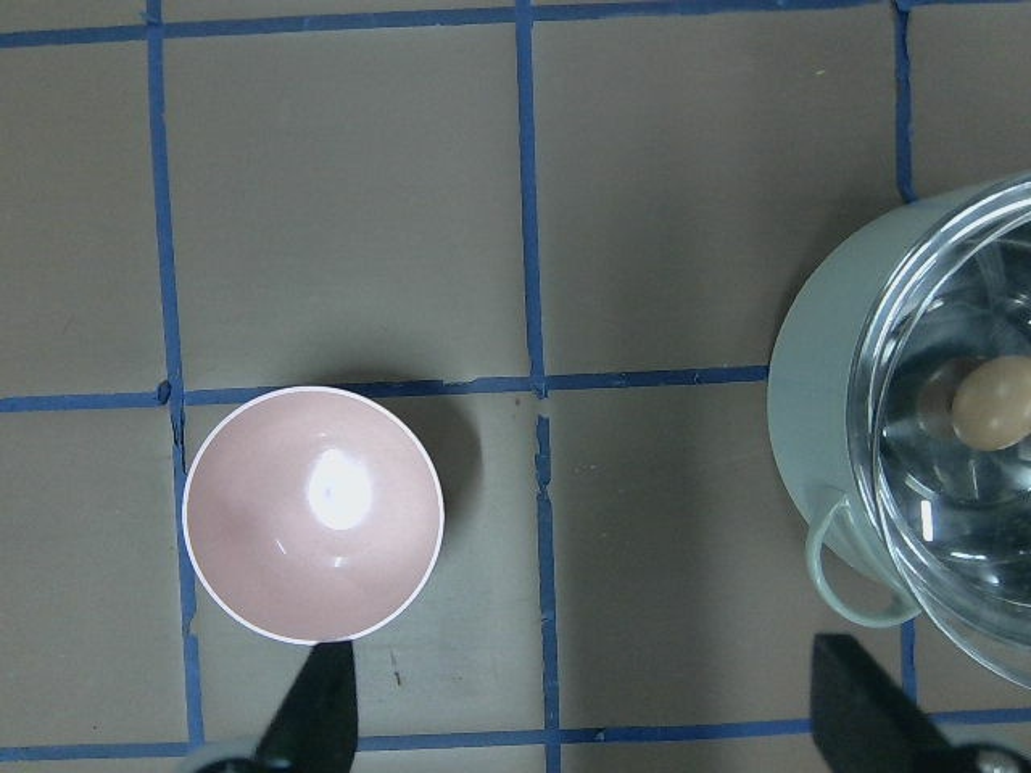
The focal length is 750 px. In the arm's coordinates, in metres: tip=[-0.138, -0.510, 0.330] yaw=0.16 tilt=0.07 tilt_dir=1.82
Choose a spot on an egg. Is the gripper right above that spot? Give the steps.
Egg: at (993, 395)
Going straight down, the gripper lands at: (542, 457)
Offset right in the image ≈ 0.231 m
Offset up in the image ≈ 0.043 m
Image right, in the arm's axes = (cos(yaw), sin(yaw)) = (cos(0.16), sin(0.16)) = (0.987, 0.159)
Image up, in the arm's axes = (-sin(yaw), cos(yaw)) = (-0.159, 0.987)
Move = offset right × image right + offset up × image up = 0.231 × (0.987, 0.159) + 0.043 × (-0.159, 0.987) = (0.221, 0.079) m
Target = tip + move = (-0.138, -0.510) + (0.221, 0.079) = (0.083, -0.431) m
Length of the move = √(0.221² + 0.079²) = 0.235 m
Lined up (within 0.02 m)? 0.235 ≥ 0.02, so no
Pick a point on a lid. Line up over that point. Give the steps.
Lid: at (939, 387)
Going straight down, the gripper lands at: (542, 457)
Offset right in the image ≈ 0.227 m
Offset up in the image ≈ 0.045 m
Image right, in the arm's axes = (cos(yaw), sin(yaw)) = (cos(0.16), sin(0.16)) = (0.987, 0.159)
Image up, in the arm's axes = (-sin(yaw), cos(yaw)) = (-0.159, 0.987)
Move = offset right × image right + offset up × image up = 0.227 × (0.987, 0.159) + 0.045 × (-0.159, 0.987) = (0.217, 0.081) m
Target = tip + move = (-0.138, -0.510) + (0.217, 0.081) = (0.079, -0.429) m
Length of the move = √(0.217² + 0.081²) = 0.232 m
Lined up already (within 0.02 m)? 0.232 ≥ 0.02, so no
